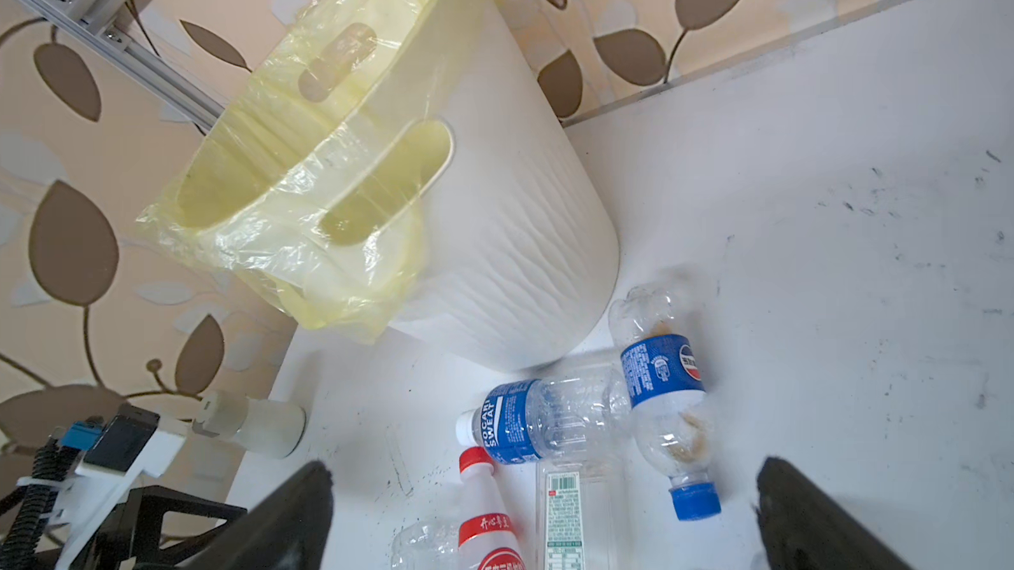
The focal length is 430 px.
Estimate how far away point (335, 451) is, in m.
0.54
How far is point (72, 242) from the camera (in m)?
0.57
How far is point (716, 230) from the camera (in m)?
0.41
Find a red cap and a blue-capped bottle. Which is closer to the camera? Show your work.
Red cap: pixel (473, 457), depth: about 39.5 cm
Blue-capped bottle: pixel (673, 418), depth: about 30.6 cm
Compare the depths: 30.6 < 39.5
Closer: blue-capped bottle
